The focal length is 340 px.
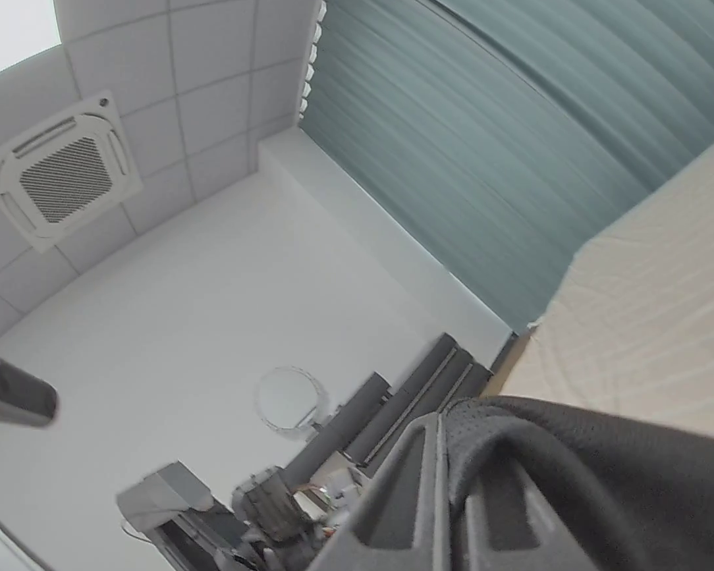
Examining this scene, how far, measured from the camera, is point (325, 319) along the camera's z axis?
291.5cm

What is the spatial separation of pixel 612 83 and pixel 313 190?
2.442 meters

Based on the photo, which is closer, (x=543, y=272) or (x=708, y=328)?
(x=708, y=328)

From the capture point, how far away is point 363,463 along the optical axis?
2.215 metres

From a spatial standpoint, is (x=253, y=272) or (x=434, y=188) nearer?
(x=434, y=188)

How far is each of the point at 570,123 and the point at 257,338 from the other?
8.678 ft

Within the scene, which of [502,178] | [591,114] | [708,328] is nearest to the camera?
[708,328]

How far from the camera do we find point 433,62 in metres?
1.848

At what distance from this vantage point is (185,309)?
8.955ft

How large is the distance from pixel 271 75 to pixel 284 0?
0.643 metres

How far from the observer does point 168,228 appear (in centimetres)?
296.3

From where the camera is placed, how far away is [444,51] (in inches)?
68.84

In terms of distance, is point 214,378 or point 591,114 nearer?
point 591,114

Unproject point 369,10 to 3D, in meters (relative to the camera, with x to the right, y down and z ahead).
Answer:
(-0.005, -1.859, 1.915)

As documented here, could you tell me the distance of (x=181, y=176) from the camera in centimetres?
273.6

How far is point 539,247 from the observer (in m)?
2.140

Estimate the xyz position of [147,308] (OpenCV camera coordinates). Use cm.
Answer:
(-170.1, 21.6, 266.8)

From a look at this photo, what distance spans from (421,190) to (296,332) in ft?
5.018

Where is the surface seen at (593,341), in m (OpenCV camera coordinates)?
(0.665, 0.181, 0.826)

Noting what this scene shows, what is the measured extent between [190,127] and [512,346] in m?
3.185

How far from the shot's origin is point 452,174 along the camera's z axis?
230.0 centimetres

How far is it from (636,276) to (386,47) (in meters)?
2.129

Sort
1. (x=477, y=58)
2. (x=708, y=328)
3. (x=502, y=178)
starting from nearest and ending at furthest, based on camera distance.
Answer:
(x=708, y=328) → (x=477, y=58) → (x=502, y=178)
